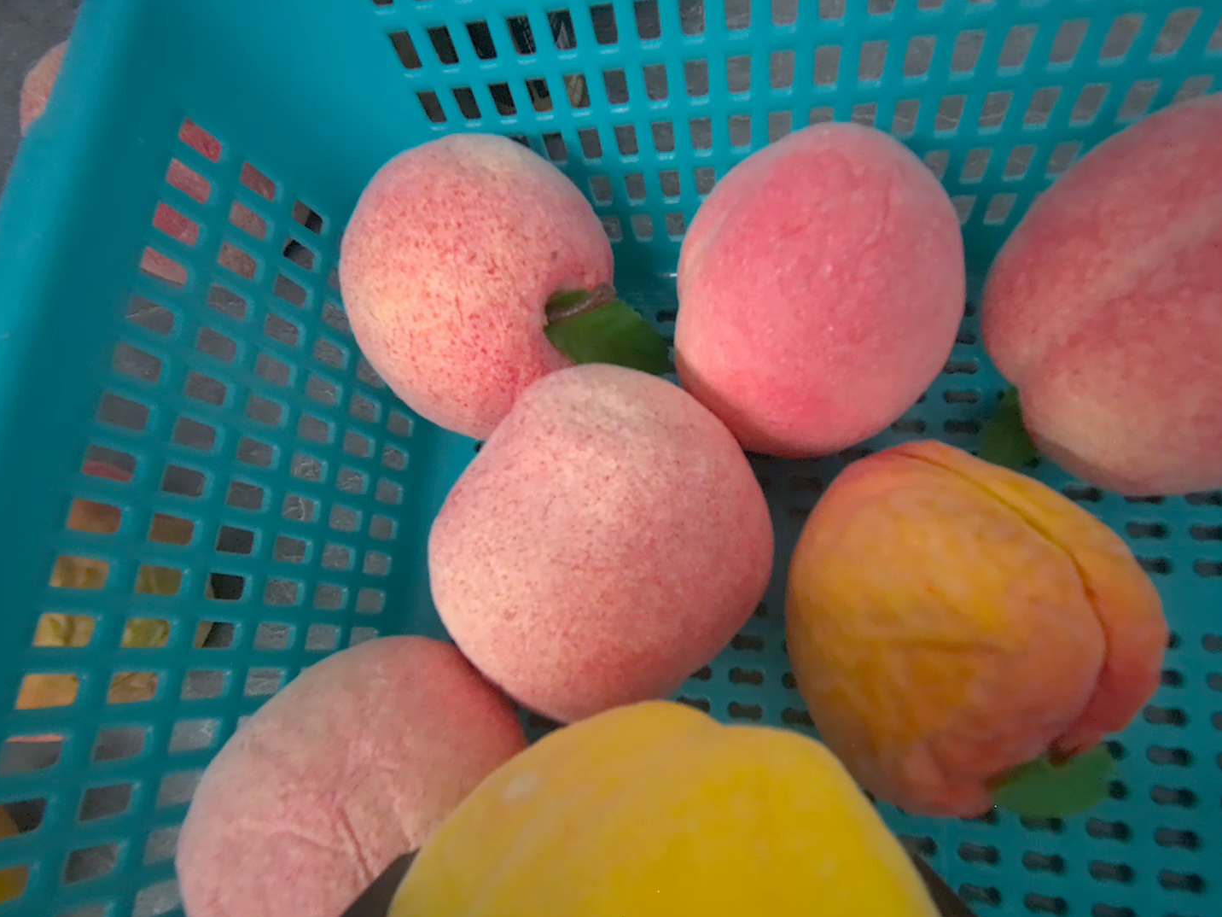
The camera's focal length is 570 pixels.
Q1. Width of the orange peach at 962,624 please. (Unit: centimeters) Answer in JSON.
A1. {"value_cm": 6.6}

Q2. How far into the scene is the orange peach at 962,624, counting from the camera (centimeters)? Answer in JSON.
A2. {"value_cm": 10.0}

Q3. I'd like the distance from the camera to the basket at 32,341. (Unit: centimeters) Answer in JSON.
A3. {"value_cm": 10.7}

